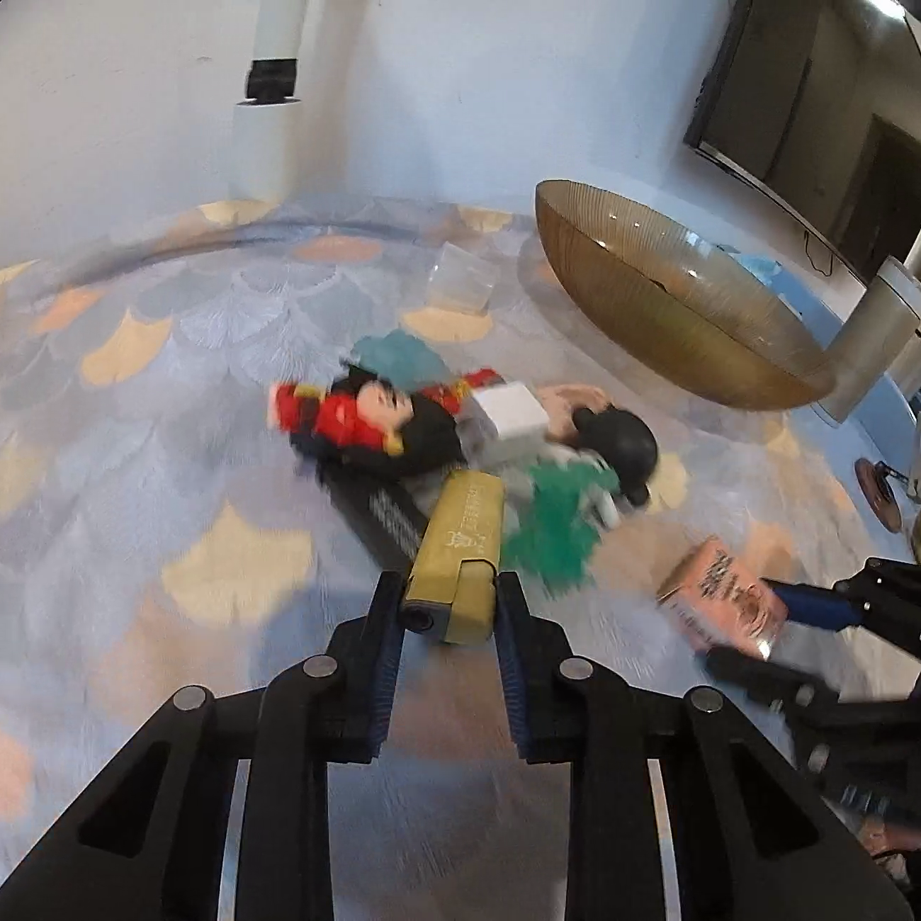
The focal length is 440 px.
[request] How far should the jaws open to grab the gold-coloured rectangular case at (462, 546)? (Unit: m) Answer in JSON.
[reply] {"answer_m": 0.023}
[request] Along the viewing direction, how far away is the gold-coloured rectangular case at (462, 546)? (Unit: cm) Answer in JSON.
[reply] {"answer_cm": 12.3}
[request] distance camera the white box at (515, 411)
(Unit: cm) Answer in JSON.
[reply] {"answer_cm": 17.6}
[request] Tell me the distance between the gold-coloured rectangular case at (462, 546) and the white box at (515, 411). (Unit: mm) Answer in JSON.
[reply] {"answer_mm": 74}
